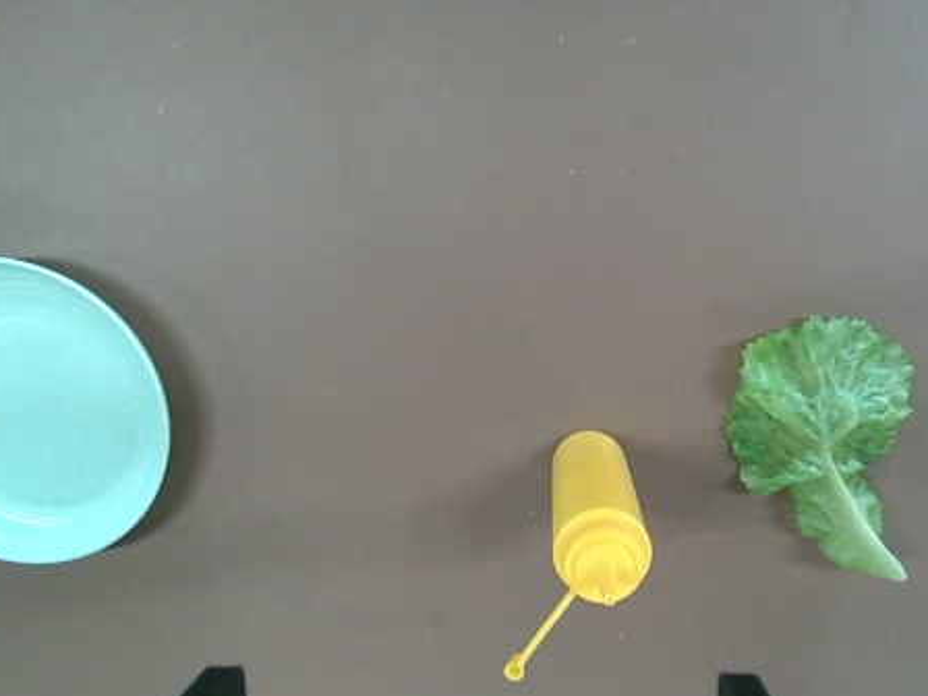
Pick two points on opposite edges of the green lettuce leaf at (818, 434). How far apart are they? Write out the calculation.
Actual size ≈ 13.8 cm
Edges: (815, 537), (822, 319)
Size in pixels = √((822 - 815)² + (537 - 319)²) = 218 px
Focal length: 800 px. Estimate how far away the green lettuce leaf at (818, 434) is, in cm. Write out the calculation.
Distance = focal length × actual size / size in pixels = 800 × 13.8 / 218 = 50.6 cm
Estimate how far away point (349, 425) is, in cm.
51.6
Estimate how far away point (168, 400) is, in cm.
51.4
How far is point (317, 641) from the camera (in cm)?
55.9
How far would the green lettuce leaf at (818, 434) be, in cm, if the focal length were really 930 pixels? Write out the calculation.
Distance = focal length × actual size / size in pixels = 930 × 13.8 / 218 = 58.9 cm
